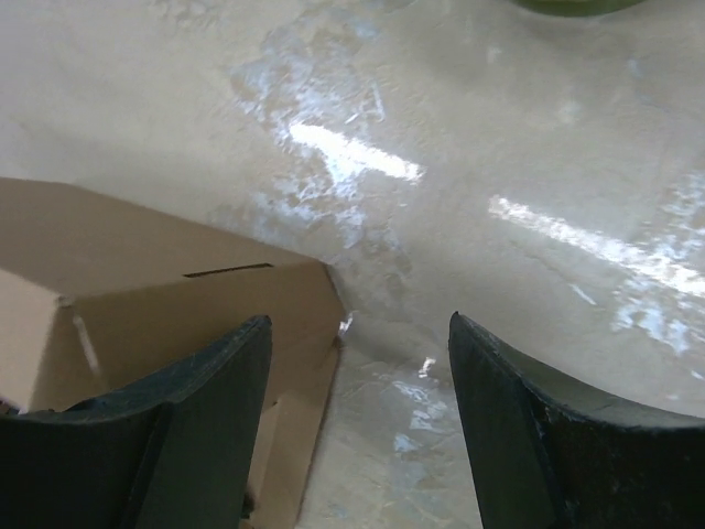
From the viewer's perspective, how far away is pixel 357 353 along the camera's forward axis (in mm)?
225

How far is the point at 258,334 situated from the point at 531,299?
12.7 cm

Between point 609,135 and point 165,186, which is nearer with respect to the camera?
point 609,135

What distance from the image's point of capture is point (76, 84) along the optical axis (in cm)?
29.1

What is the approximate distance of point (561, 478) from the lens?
6.5 centimetres

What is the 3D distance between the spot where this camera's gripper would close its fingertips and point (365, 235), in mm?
83

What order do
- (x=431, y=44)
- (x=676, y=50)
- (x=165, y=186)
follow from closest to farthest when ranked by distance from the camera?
(x=676, y=50)
(x=431, y=44)
(x=165, y=186)

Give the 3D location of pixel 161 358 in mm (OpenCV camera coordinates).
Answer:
(-55, 24, 119)

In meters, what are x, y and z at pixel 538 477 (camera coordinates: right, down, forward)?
(0.030, 0.035, 0.073)

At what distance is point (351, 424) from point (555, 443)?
173 millimetres

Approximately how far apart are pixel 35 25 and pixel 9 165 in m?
0.101

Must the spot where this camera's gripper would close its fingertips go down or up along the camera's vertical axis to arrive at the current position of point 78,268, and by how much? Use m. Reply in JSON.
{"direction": "up", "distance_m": 0.019}

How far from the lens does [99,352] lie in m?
0.104

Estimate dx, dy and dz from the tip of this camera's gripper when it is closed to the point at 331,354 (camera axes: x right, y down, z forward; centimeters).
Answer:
(-1.4, 2.6, 7.8)

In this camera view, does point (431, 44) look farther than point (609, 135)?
Yes

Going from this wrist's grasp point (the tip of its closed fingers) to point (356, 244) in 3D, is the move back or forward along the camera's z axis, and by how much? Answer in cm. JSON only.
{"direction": "forward", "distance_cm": 7.5}

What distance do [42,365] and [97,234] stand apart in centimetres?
8.5

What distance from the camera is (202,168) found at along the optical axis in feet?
0.843

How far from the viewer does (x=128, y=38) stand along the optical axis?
275 mm

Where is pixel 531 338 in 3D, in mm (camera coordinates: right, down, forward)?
(78, 31, 197)

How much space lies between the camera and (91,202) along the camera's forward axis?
0.245 meters

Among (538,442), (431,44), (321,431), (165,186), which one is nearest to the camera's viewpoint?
(538,442)

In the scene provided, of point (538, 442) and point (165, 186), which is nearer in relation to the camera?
point (538, 442)

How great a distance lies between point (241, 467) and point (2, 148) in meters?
0.340

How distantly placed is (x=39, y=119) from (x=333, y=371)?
0.909ft

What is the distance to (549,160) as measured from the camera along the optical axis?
19.4 cm

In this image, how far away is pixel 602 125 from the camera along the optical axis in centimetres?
18.7
